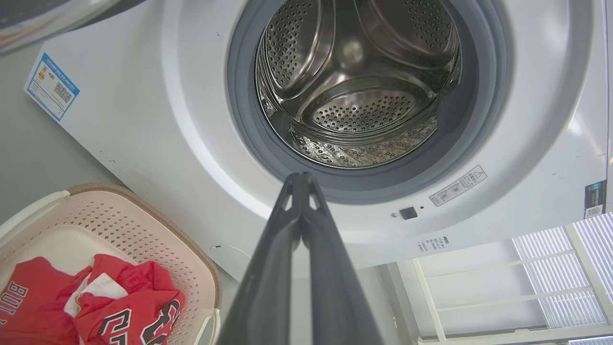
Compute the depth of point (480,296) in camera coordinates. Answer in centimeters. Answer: 188.8
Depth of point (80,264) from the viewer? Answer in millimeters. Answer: 385
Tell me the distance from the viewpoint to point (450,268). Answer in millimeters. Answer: 1913
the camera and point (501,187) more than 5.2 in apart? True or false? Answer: true
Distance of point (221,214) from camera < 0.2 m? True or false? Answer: false
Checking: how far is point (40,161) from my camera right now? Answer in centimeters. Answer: 39.0
